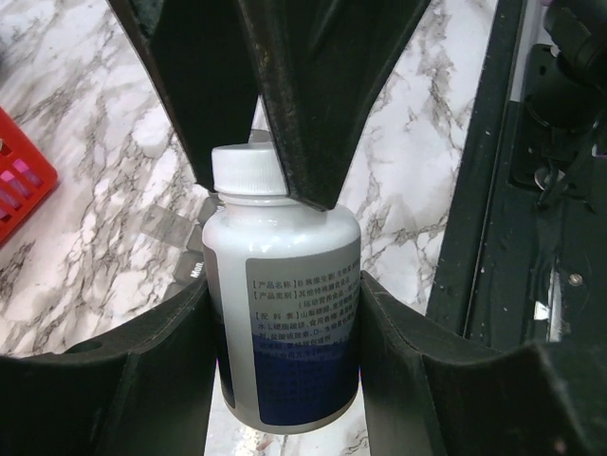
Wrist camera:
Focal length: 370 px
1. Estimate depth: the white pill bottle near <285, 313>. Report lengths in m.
0.101 meters
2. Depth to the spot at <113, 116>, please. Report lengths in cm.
43.0 centimeters
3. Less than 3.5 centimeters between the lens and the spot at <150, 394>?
no
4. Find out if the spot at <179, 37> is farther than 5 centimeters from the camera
yes
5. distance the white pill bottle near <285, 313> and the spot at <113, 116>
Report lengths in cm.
42.5 centimeters
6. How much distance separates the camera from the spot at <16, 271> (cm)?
35.2 centimeters
